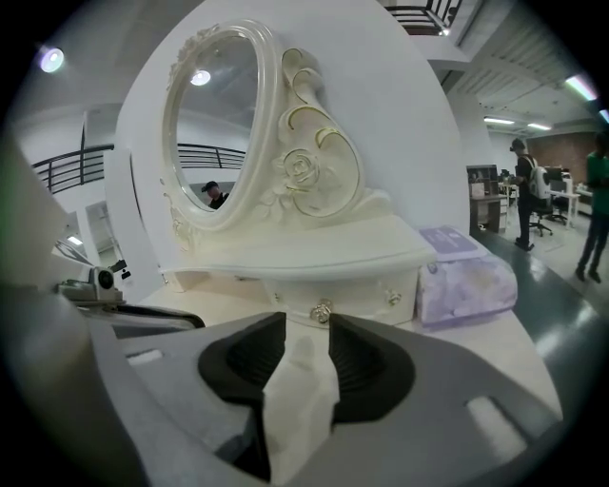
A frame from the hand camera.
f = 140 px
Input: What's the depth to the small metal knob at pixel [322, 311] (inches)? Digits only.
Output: 5.3
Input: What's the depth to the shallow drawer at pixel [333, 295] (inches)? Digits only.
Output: 5.1
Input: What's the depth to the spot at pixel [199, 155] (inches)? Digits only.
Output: 141.0
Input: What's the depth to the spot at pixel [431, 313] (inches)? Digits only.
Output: 3.6
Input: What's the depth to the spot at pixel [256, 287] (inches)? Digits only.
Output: 11.7
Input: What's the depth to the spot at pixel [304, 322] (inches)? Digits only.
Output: 6.4
